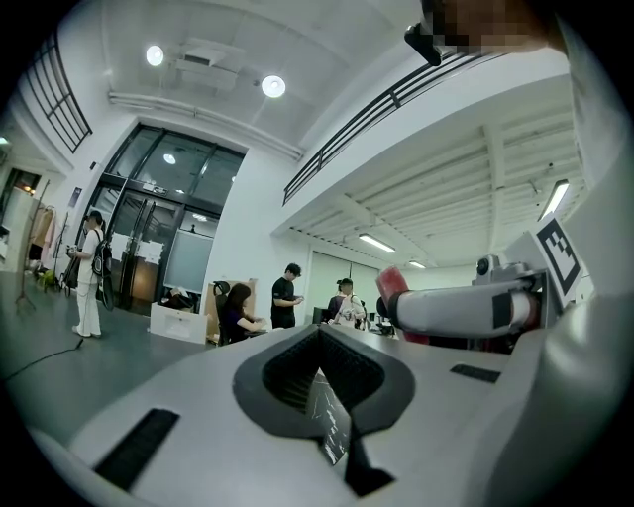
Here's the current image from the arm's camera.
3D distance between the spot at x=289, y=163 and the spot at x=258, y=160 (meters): 0.97
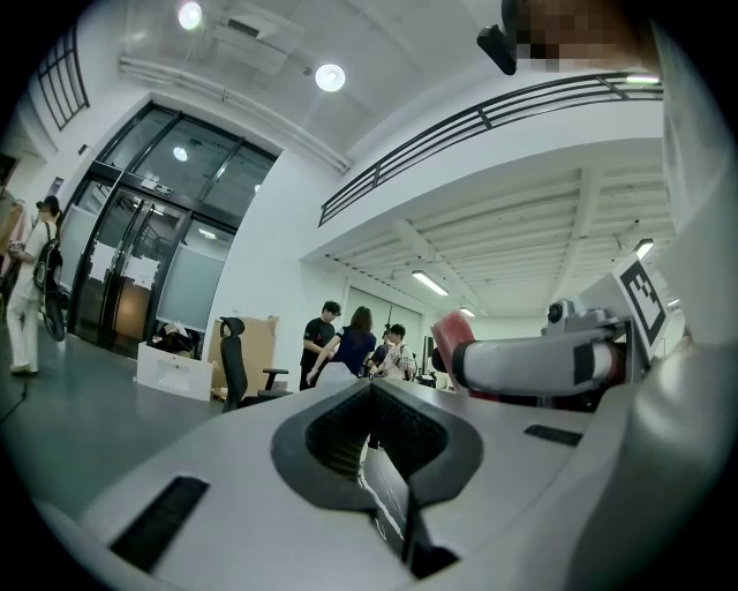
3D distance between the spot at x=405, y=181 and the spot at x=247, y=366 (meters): 3.39
